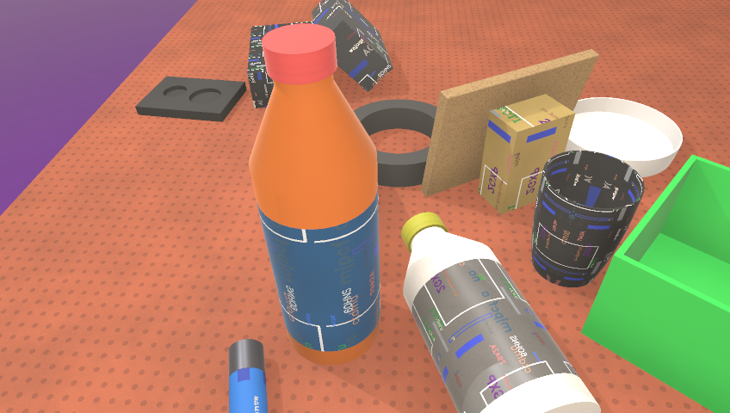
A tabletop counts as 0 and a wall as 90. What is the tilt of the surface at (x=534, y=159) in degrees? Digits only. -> 90
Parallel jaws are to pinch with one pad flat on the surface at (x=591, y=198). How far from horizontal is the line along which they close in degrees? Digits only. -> 4
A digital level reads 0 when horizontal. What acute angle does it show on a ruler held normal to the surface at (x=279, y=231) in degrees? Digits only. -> 0
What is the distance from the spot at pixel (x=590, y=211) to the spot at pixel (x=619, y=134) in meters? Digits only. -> 0.22
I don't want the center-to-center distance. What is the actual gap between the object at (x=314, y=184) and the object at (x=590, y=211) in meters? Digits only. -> 0.11
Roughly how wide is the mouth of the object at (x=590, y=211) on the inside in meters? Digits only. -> 0.06
